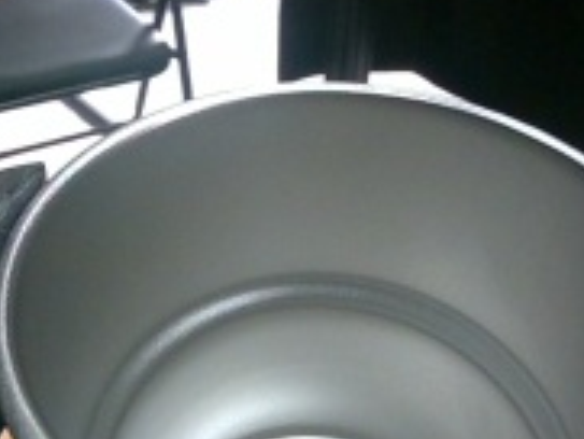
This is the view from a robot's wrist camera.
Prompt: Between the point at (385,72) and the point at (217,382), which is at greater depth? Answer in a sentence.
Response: I think the point at (385,72).

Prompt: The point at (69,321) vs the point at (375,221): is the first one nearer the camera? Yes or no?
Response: Yes

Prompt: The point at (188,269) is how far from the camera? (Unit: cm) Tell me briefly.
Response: Around 11.0 cm.

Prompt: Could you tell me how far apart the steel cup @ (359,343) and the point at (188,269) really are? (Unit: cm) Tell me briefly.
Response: Around 3.5 cm.

